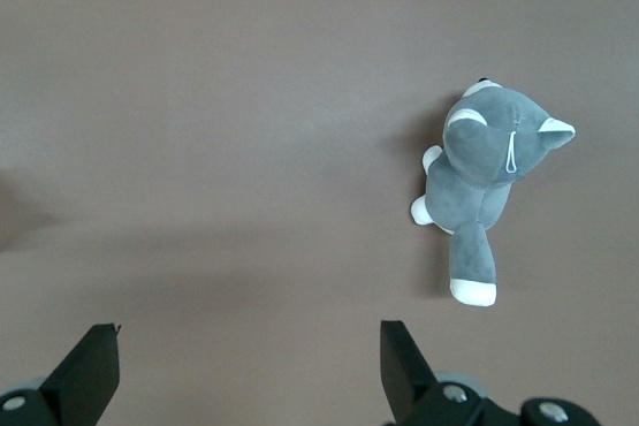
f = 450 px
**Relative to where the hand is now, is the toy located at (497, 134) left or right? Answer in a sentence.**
I'd say right.

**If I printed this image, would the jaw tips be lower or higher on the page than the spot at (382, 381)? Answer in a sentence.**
In the image, the jaw tips appear higher than the spot at (382, 381).

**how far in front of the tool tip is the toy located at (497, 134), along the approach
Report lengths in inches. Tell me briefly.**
The toy located at (497, 134): 13.0 inches.

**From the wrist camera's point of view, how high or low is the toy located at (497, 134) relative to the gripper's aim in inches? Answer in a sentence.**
It's 2.3 inches up.

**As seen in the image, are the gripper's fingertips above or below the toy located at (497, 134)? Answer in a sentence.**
In the image, the gripper's fingertips are below the toy located at (497, 134).

